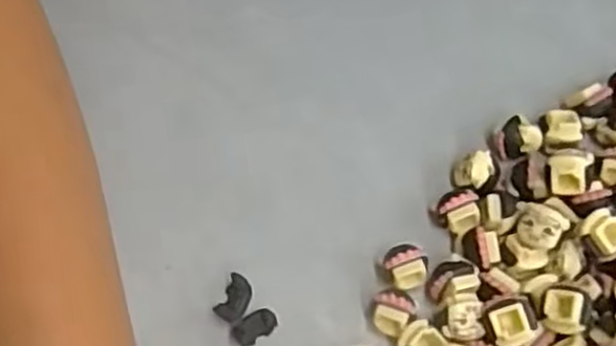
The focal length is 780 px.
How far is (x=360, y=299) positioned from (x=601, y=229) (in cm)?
8.4

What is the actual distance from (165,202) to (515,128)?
0.435 ft

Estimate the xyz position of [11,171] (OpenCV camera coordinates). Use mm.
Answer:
(-91, 0, 234)

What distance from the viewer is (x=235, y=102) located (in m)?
0.303

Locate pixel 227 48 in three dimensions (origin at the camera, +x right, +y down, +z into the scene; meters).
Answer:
(-0.033, -0.050, 0.312)

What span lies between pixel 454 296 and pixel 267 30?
13.1 centimetres

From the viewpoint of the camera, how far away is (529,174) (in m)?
0.281

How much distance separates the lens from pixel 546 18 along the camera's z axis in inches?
13.05

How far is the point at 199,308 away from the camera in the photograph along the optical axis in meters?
0.268

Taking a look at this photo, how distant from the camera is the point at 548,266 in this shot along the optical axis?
0.271 meters

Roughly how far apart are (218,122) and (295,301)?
0.077m

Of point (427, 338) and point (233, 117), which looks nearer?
point (427, 338)

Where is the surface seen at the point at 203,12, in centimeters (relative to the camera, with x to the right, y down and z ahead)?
(-4.3, -6.6, 31.9)

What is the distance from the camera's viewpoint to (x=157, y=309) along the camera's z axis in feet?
0.875

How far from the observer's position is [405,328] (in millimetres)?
259

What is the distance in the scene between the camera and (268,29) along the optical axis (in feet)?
1.038

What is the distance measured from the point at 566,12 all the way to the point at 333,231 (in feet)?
0.467

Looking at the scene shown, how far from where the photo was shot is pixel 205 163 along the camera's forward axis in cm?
29.4

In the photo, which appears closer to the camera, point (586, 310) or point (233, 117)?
point (586, 310)

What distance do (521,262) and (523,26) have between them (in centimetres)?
11.1
